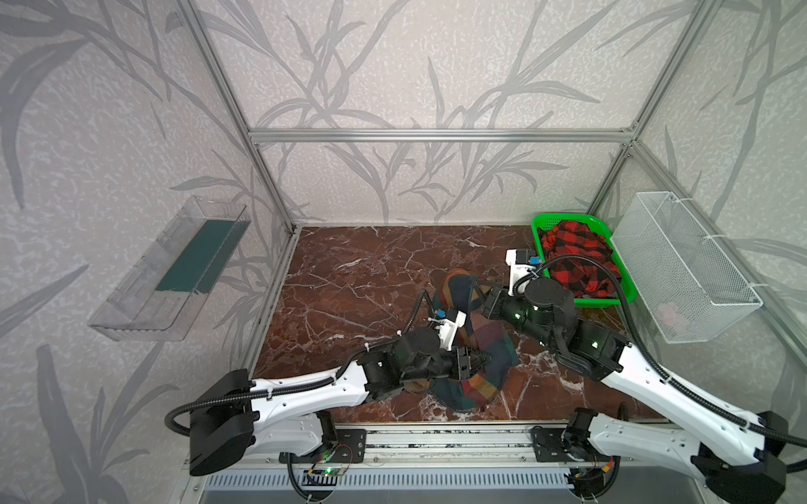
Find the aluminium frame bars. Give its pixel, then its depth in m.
(638, 155), 0.970 m
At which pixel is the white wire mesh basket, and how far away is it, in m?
(680, 290), 0.806 m
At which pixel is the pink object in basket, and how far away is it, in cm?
(668, 312), 75.6 cm
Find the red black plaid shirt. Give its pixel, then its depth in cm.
(559, 240), 110.4 cm
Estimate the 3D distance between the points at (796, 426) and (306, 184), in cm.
138.5
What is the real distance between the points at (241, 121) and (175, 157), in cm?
26.1
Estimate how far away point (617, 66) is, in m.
0.846
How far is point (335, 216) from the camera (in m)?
1.267
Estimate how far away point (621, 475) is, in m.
0.715
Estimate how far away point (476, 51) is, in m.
0.815
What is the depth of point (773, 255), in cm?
61.4
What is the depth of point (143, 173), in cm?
63.2
